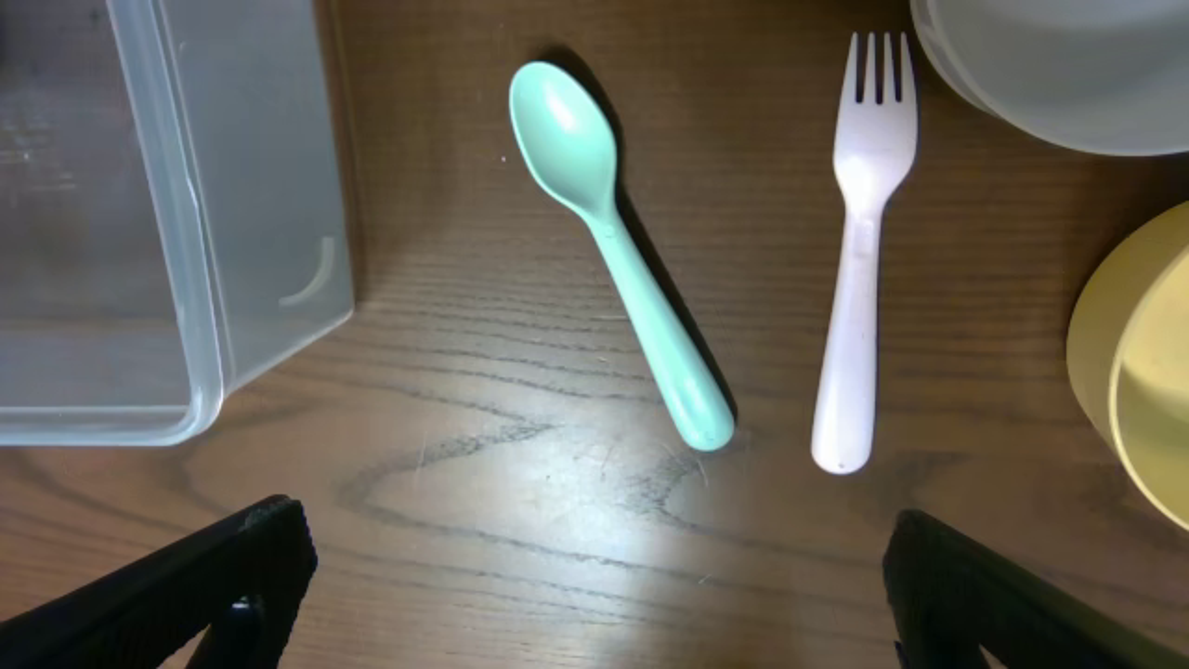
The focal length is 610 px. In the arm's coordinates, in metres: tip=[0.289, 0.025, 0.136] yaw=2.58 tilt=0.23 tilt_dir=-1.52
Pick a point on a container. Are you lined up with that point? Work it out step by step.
Container: at (162, 342)
Spot straight below the gripper: (640, 336)
Offset right in the picture ≈ -0.221 m
Offset up in the picture ≈ -0.014 m
Picture right, in the arm's axes = (cos(yaw), sin(yaw)) = (cos(2.58), sin(2.58)) = (-0.846, 0.533)
Picture up, in the arm's axes = (-sin(yaw), cos(yaw)) = (-0.533, -0.846)
Move = offset right × picture right + offset up × picture up = -0.221 × (-0.846, 0.533) + (-0.014) × (-0.533, -0.846) = (0.194, -0.106) m
Goal = tip + move = (0.289, 0.025) + (0.194, -0.106) = (0.483, -0.081) m
Distance to move = √(0.194² + (-0.106)²) = 0.221 m
Lined up (within 0.02 m)? 0.221 ≥ 0.02, so no
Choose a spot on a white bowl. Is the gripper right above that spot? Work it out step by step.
White bowl: at (1071, 65)
Spot straight below the gripper: (640, 336)
Offset right in the picture ≈ 0.135 m
Offset up in the picture ≈ 0.093 m
Picture right, in the arm's axes = (cos(yaw), sin(yaw)) = (cos(2.58), sin(2.58)) = (-0.846, 0.533)
Picture up, in the arm's axes = (-sin(yaw), cos(yaw)) = (-0.533, -0.846)
Move = offset right × picture right + offset up × picture up = 0.135 × (-0.846, 0.533) + 0.093 × (-0.533, -0.846) = (-0.164, -0.007) m
Goal = tip + move = (0.289, 0.025) + (-0.164, -0.007) = (0.125, 0.018) m
Distance to move = √((-0.164)² + (-0.007)²) = 0.164 m
Lined up (within 0.02 m)? 0.164 ≥ 0.02, so no
